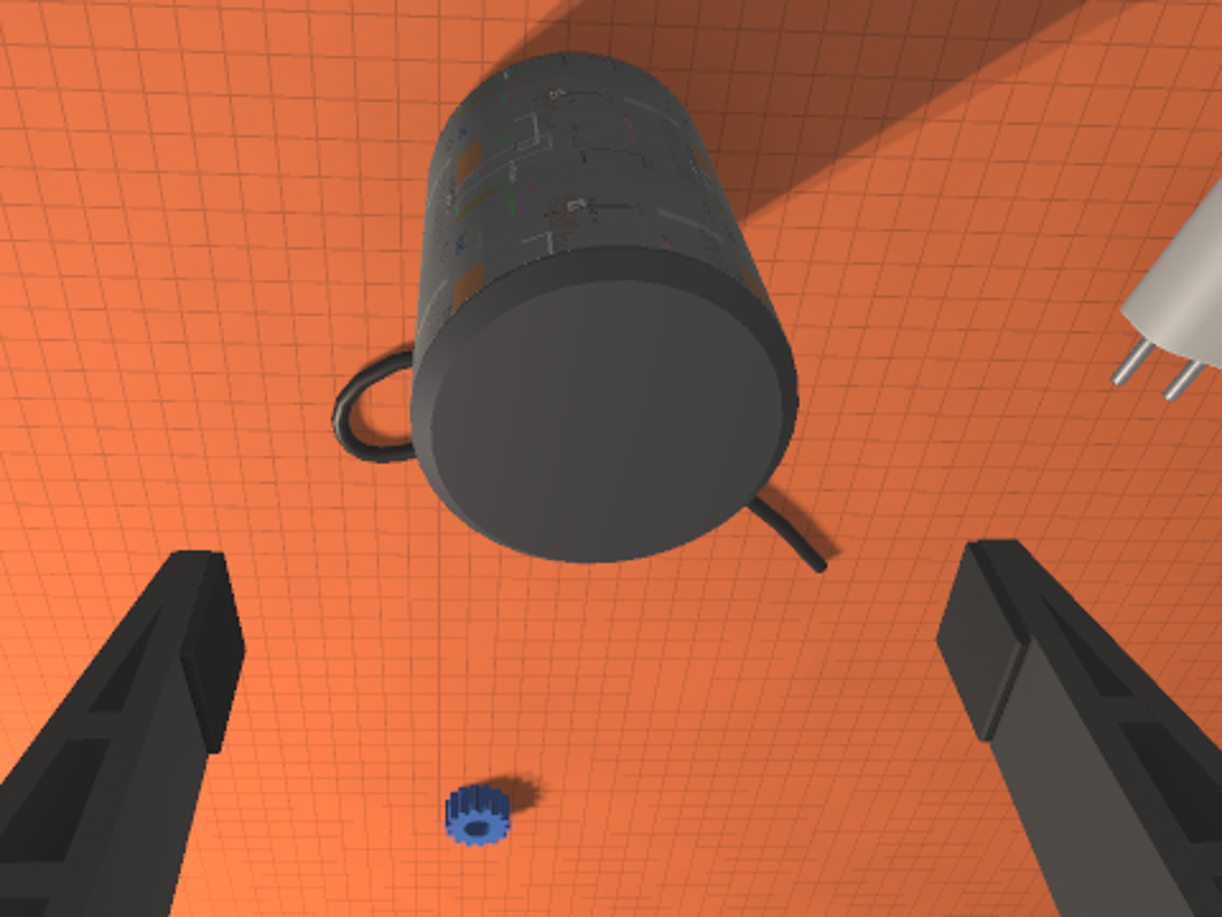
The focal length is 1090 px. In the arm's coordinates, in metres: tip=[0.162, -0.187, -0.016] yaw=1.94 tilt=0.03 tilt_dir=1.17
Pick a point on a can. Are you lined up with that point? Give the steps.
Can: pixel (591, 322)
Spot straight below the gripper: (562, 335)
Offset right in the image ≈ 0.006 m
Offset up in the image ≈ 0.003 m
Image right, in the arm's axes = (cos(yaw), sin(yaw)) = (cos(1.94), sin(1.94)) = (-0.361, 0.933)
Image up, in the arm's axes = (-sin(yaw), cos(yaw)) = (-0.933, -0.361)
Move = offset right × image right + offset up × image up = 0.006 × (-0.361, 0.933) + 0.003 × (-0.933, -0.361) = (-0.005, 0.005) m
Target = tip + move = (0.162, -0.187) + (-0.005, 0.005) = (0.157, -0.182) m
Distance to move = √((-0.005)² + 0.005²) = 0.007 m
Lined up (within 0.02 m)? 0.007 < 0.02, so yes
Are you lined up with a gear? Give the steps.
Gear: pixel (477, 816)
Spot straight below the gripper: (562, 335)
Offset right in the image ≈ -0.023 m
Offset up in the image ≈ -0.290 m
Image right, in the arm's axes = (cos(yaw), sin(yaw)) = (cos(1.94), sin(1.94)) = (-0.361, 0.933)
Image up, in the arm's axes = (-sin(yaw), cos(yaw)) = (-0.933, -0.361)
Move = offset right × image right + offset up × image up = -0.023 × (-0.361, 0.933) + (-0.290) × (-0.933, -0.361) = (0.279, 0.083) m
Target = tip + move = (0.162, -0.187) + (0.279, 0.083) = (0.441, -0.104) m
Distance to move = √(0.279² + 0.083²) = 0.291 m
Lined up (within 0.02 m)? 0.291 ≥ 0.02, so no
